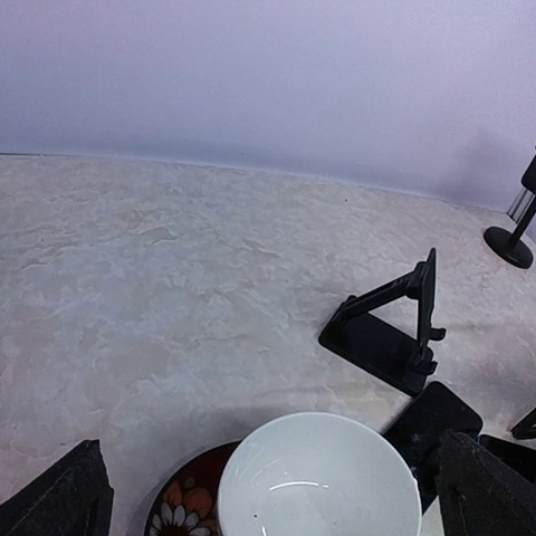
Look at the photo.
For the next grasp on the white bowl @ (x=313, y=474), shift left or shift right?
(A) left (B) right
B

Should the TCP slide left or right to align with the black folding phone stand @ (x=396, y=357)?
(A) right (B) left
A

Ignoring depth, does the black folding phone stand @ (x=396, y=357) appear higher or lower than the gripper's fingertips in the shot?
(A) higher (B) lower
A

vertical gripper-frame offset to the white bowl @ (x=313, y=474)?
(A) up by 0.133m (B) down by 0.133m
B

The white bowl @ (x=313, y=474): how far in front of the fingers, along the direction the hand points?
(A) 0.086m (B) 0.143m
A

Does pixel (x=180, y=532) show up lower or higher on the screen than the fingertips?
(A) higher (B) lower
B

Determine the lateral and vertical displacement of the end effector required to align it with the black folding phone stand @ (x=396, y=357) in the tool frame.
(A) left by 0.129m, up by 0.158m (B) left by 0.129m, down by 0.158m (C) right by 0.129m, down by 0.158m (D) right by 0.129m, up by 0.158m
C

